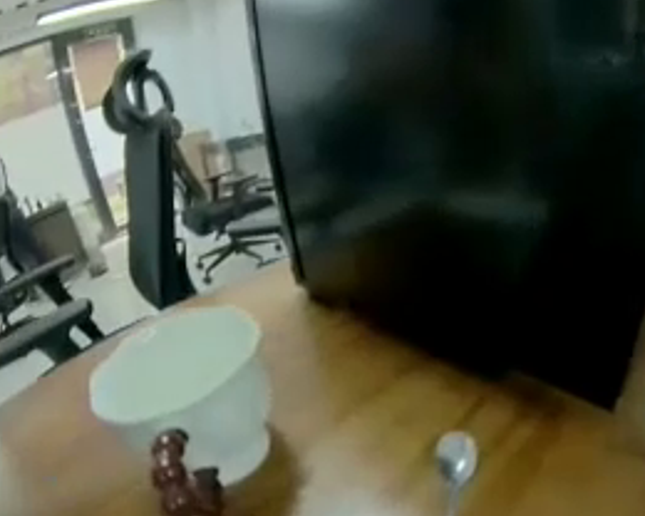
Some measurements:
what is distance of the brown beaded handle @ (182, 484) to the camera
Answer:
about 15.0 cm
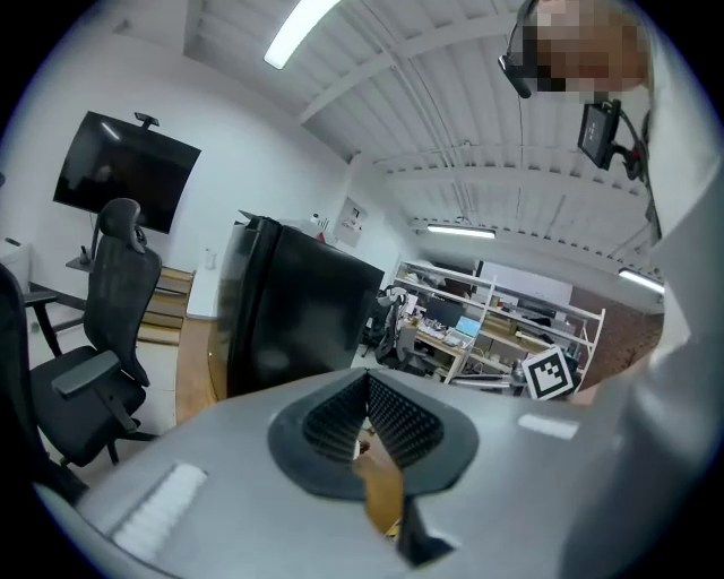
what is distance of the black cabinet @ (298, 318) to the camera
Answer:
about 34.1 cm
